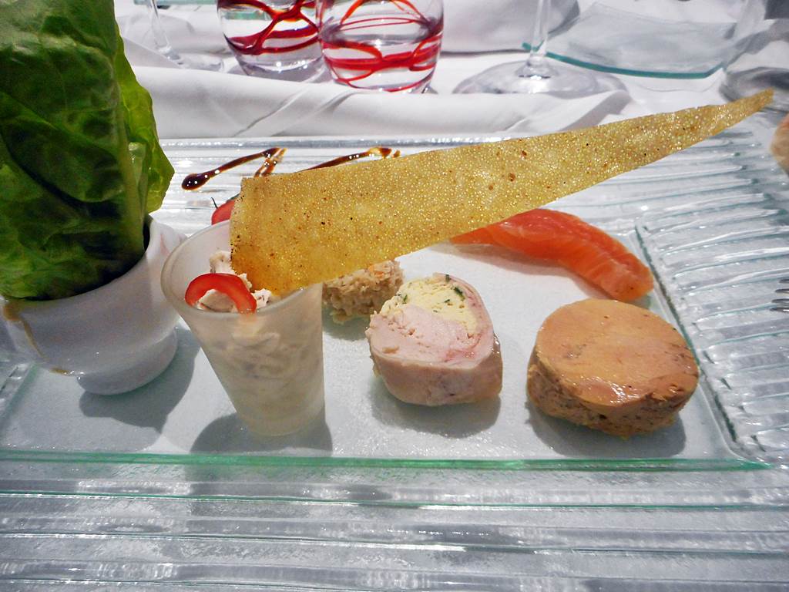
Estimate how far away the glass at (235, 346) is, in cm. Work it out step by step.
Endpoints: (204, 229), (318, 417)
Actual span ≈ 6.3 cm
Span in the image = √((318 - 204)² + (417 - 229)²) = 220 px
Focal length ≈ 570 px
Depth = focal length × actual span / span in the image = 570 × 6.3 / 220 = 16.3 cm
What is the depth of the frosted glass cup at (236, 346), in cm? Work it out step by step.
Endpoints: (196, 232), (313, 423)
Actual span ≈ 6.5 cm
Span in the image = √((313 - 196)² + (423 - 232)²) = 224 px
Depth = focal length × actual span / span in the image = 570 × 6.5 / 224 = 16.5 cm
